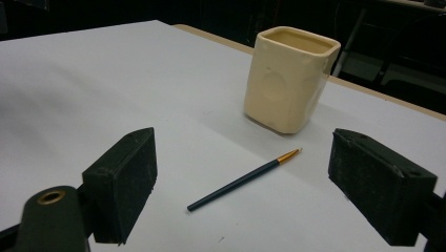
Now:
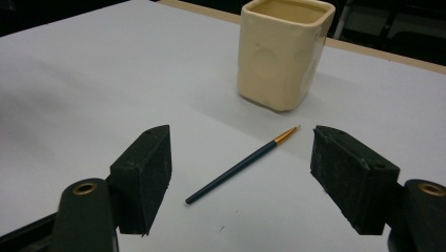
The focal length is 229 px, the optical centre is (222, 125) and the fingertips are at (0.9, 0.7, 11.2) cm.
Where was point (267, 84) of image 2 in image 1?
[274, 106]
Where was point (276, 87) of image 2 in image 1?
[281, 110]
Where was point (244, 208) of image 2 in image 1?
[245, 221]
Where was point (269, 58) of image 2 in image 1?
[278, 82]
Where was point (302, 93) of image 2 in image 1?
[305, 119]
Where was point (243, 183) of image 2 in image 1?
[245, 197]
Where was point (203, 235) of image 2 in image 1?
[202, 244]
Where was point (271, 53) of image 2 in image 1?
[281, 77]
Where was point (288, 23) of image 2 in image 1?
[299, 51]
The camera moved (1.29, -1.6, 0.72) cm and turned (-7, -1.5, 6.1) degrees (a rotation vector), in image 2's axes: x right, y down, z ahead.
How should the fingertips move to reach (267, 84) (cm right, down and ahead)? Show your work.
Same point in image 1: (274, 106)
Lens distortion: small
With the camera's turn undone = (274, 106) rotated by (7, 1.5, -6.1) degrees = (278, 71)
Parallax in y = 71 − 84 = -13 px
Pixels from centre = 71 − 125 = -54 px
Depth = (focal length × move down − pixels from centre × move ahead) / parallax = (229 × (-1.6) − (-54) × 0.72) / (-13) = (-366.4 − (-38.88)) / (-13) = -327.52 / (-13) = 25.2 cm
Right of the camera = (x − centre x) × depth / focal length = (267 − 222) × 25.2 / 229 = 5.0 cm
Down from the camera = (y − centre y) × depth / focal length = (84 − 125) × 25.2 / 229 = -4.5 cm
From the fingertips = (right, down, depth) − fingertips = (5.0, -4.5, 25.2) − (0.9, 0.7, 11.2) = (4.1, -5.2, 14.0) cm
Between the fingers? no
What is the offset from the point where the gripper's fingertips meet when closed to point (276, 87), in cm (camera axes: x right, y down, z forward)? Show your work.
Same point in image 1: (281, 110)
Lens distortion: small, but there's too little parallax to triangulate reliably
Depth by eye ≈ 25.4 cm
Right of the camera = (x − centre x) × depth / focal length = (276 − 222) × 25.4 / 229 = 6.0 cm
Down from the camera = (y − centre y) × depth / focal length = (87 − 125) × 25.4 / 229 = -4.2 cm
From the fingertips = (right, down, depth) − fingertips = (6.0, -4.2, 25.4) − (0.9, 0.7, 11.2) = (5.1, -4.9, 14.2) cm
Between the fingers? no
